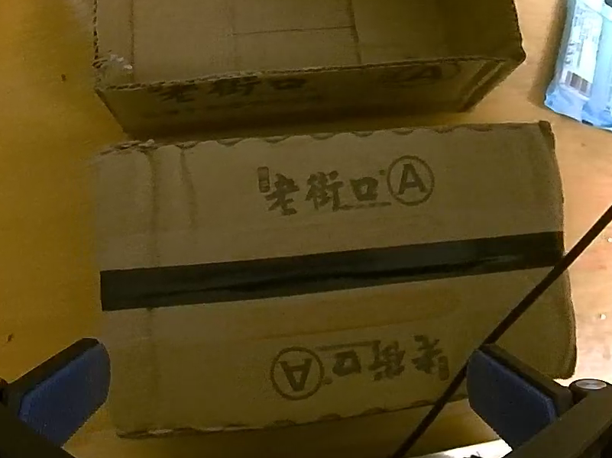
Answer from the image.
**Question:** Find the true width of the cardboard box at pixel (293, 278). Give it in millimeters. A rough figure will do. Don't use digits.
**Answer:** One hundred twenty-seven millimetres.

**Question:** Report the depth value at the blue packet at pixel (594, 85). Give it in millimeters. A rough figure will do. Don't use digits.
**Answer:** Three hundred fifty-three millimetres.

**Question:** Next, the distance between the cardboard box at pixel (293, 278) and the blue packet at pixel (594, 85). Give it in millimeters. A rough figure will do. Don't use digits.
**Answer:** Two hundred seventy millimetres.

